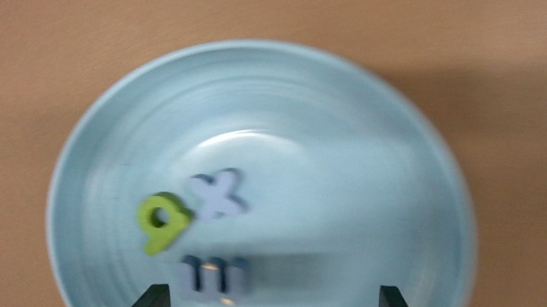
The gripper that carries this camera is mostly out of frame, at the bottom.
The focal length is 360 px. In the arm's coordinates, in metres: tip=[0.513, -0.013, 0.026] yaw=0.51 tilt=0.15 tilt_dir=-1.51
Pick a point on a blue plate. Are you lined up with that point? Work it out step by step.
Blue plate: pixel (367, 113)
Going straight down, the gripper lands at: (280, 276)
Gap right in the picture ≈ 0.043 m
Gap up in the picture ≈ 0.086 m
Picture right, in the arm's axes = (cos(yaw), sin(yaw)) = (cos(0.51), sin(0.51)) = (0.873, 0.488)
Picture up, in the arm's axes = (-sin(yaw), cos(yaw)) = (-0.488, 0.873)
Move = gap right * picture right + gap up * picture up = 0.043 * (0.873, 0.488) + 0.086 * (-0.488, 0.873) = (-0.004, 0.096) m
New position = tip + move = (0.513, -0.013) + (-0.004, 0.096) = (0.509, 0.083) m
Distance to move = sqrt((-0.004)^2 + 0.096^2) = 0.096 m
Lined up (within 0.02 m)? 0.096 >= 0.02, so no
